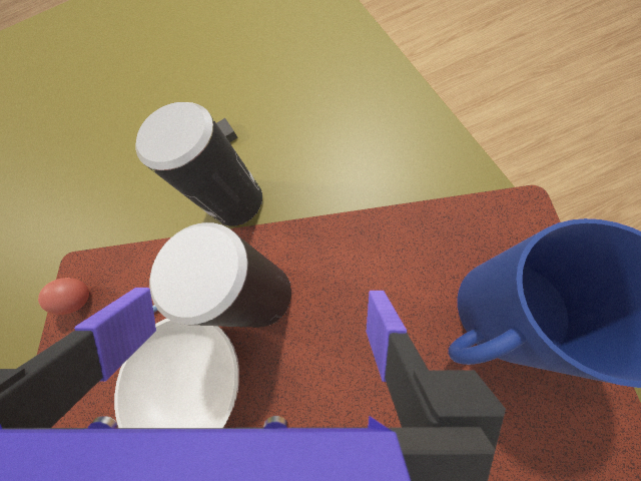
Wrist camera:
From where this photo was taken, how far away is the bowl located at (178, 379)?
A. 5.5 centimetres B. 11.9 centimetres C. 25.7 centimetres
C

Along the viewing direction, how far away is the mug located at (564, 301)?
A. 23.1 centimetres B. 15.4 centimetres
A

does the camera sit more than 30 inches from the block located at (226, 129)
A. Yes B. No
B

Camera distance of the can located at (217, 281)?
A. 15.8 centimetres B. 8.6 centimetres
A

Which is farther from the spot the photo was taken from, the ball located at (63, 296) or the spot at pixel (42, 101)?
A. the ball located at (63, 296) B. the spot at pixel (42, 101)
B

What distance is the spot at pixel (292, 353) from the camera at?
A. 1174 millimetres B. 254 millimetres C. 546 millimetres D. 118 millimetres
B

